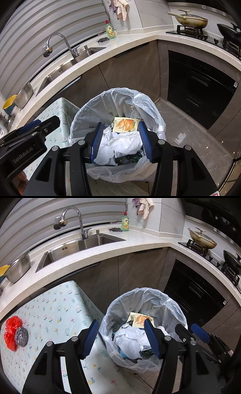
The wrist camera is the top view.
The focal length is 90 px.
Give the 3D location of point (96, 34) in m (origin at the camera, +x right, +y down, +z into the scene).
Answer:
(-0.284, -0.773, 0.837)

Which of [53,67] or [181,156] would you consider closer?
[181,156]

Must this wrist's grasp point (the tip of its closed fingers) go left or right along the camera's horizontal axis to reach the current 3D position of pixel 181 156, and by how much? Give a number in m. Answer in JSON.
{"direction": "right", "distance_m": 0.053}

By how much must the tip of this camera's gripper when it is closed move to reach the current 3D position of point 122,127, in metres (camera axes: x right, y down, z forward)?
(0.002, 0.057, 0.204)

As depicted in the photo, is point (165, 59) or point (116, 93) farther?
point (165, 59)

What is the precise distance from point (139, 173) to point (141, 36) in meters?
0.755

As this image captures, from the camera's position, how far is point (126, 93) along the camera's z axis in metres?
0.274

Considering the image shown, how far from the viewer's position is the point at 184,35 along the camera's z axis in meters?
0.427

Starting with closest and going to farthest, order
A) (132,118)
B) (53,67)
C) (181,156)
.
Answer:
(181,156) < (132,118) < (53,67)

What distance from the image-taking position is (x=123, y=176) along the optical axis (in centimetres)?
13.2

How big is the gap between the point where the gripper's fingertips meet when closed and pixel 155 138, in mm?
55

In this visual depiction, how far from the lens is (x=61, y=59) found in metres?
0.744

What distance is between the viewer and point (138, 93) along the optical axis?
0.248 m

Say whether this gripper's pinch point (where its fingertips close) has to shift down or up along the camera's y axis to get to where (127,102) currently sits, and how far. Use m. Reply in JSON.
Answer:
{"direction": "up", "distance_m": 0.034}

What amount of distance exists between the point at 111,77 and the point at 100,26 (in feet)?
2.563

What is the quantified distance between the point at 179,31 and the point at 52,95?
40.40 inches

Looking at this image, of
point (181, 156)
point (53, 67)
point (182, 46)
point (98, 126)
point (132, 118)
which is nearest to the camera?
point (181, 156)

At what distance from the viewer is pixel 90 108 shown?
28.7 cm

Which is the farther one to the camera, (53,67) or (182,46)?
(53,67)

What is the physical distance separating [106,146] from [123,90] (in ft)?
0.574

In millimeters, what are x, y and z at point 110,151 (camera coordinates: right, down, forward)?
(-31, 144, 243)

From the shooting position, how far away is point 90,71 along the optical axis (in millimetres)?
466

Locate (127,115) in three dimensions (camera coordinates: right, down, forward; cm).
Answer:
(2.5, 5.6, 37.3)

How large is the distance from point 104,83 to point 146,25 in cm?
62.6

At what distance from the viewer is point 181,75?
24.03 inches

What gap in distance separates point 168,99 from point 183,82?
13.34 inches

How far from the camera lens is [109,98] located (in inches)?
11.83
